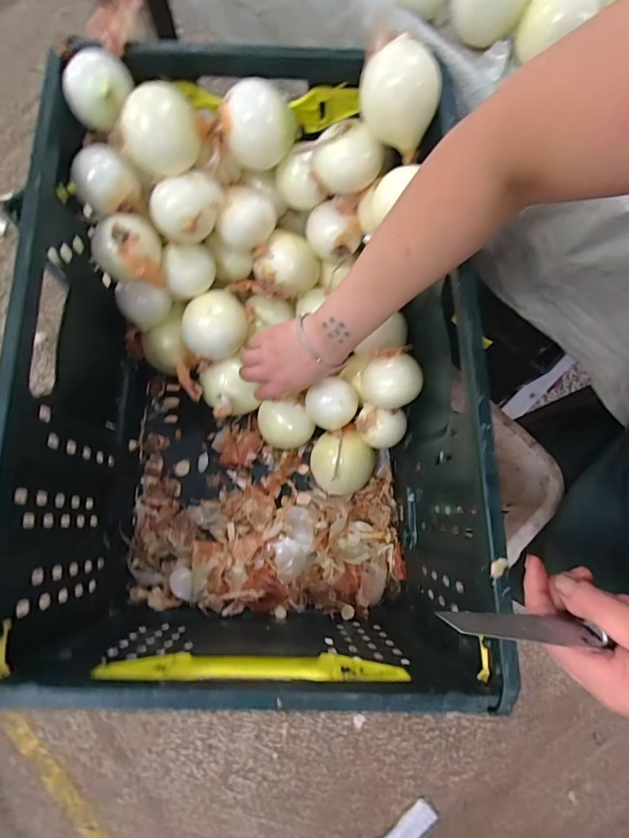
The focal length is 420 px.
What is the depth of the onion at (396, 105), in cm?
40.7
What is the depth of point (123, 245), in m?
0.434
